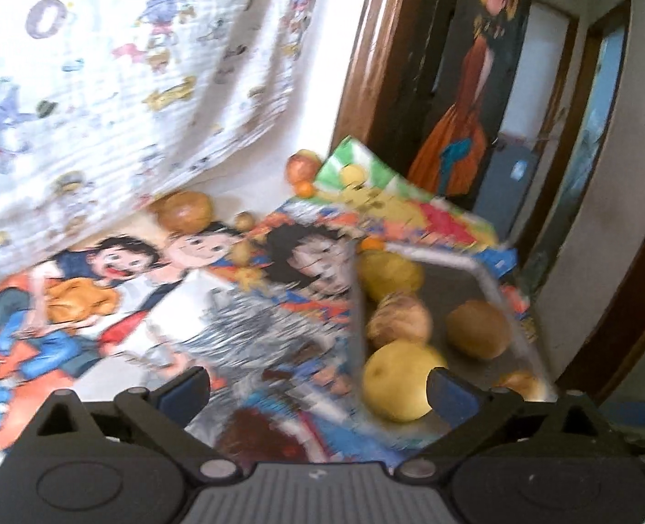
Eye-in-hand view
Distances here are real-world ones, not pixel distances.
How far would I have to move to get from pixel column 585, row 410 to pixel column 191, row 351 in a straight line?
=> 9.5 inches.
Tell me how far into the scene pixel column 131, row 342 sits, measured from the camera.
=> 8.9 inches.
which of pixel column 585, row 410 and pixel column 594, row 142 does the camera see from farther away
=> Pixel column 594, row 142.
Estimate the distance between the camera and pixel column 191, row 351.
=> 9.2 inches.
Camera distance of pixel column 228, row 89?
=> 16.2 inches.
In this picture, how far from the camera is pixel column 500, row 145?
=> 52.8 inches.
